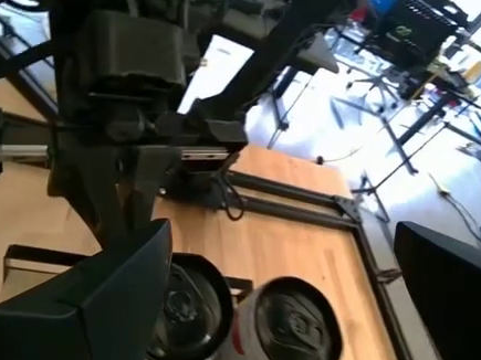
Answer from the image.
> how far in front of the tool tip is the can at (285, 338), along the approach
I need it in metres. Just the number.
0.042
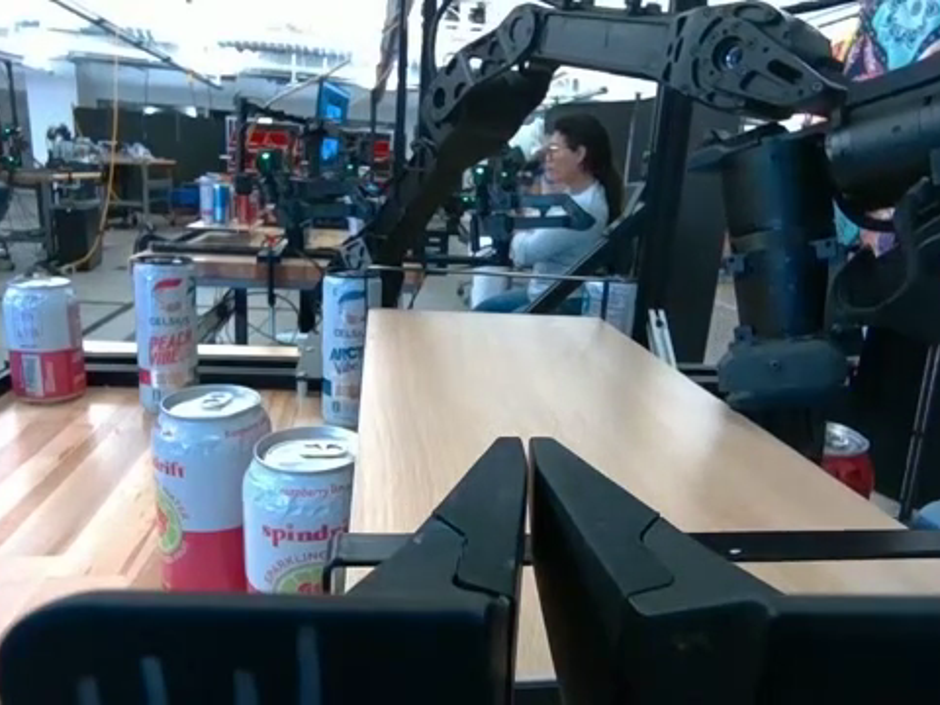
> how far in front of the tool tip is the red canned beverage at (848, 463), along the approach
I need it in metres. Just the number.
0.226
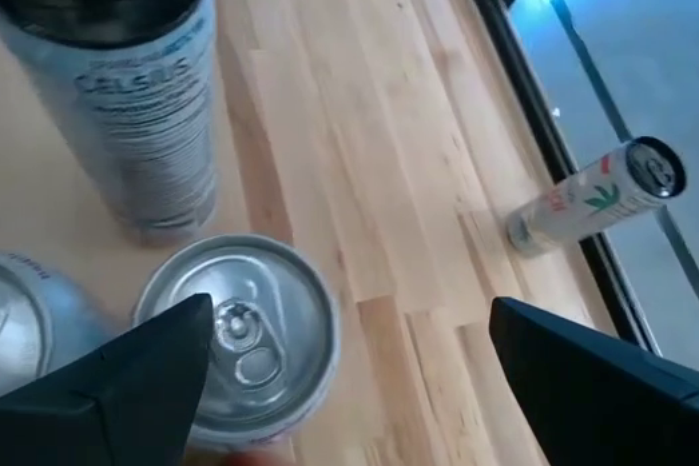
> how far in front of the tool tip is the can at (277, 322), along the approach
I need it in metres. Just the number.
0.009
